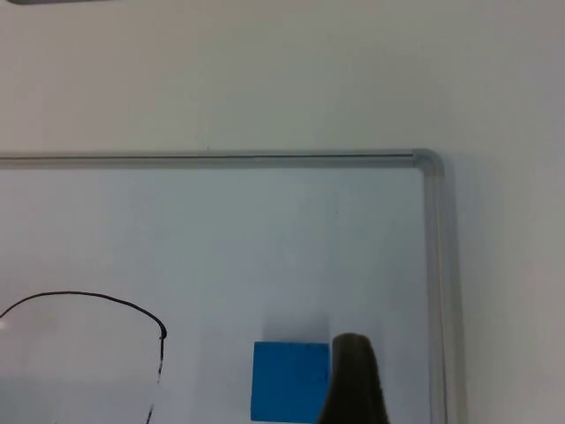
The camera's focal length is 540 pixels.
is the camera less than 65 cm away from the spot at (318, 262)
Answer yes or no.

yes

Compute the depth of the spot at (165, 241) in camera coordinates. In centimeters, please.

44.8 cm

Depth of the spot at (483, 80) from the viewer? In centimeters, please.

47.0 cm

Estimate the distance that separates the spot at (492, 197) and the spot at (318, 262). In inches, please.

5.8 in

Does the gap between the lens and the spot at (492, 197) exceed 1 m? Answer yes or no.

no

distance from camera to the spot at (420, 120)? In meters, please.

0.463 m

